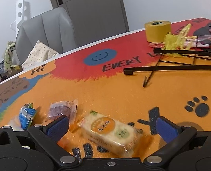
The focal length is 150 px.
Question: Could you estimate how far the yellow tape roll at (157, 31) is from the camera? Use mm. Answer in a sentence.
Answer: The yellow tape roll at (157, 31) is at a depth of 374mm.

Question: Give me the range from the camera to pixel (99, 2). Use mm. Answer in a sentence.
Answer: In this image, the depth of pixel (99, 2) is roughly 1685mm.

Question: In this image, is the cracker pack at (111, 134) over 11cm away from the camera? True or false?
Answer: true

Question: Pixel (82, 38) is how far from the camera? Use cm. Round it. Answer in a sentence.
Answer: Along the camera's viewing axis, pixel (82, 38) is 191cm out.

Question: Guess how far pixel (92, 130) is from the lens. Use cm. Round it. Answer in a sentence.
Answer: Pixel (92, 130) sits 19cm from the camera.

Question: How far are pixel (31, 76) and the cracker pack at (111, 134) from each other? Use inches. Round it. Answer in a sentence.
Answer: The distance from pixel (31, 76) to the cracker pack at (111, 134) is 15in.

